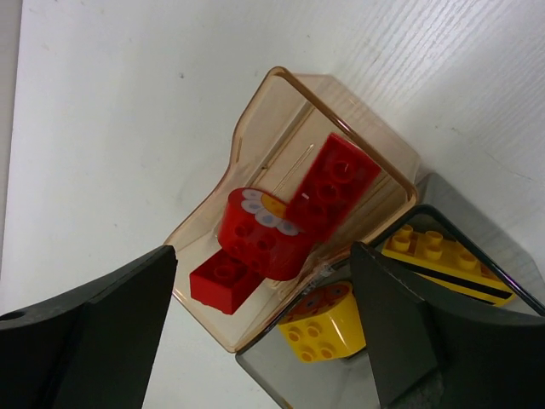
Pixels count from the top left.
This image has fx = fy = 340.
**Question:** Suppose the red lego at (343, 172) gets carried past the studded yellow block at (441, 260) to its far side. Would it go right or left across the image?
**Answer:** Right

**Question:** In the camera's view, which way would the yellow lego brick at (322, 330) need to slide to line up with the studded yellow block at (441, 260): right or left?
**Answer:** Right

**Question:** If the picture were mirrored top-to-bottom, would the yellow lego brick at (322, 330) then sit nearer the bottom edge than the red lego at (343, 172)?
**Answer:** No

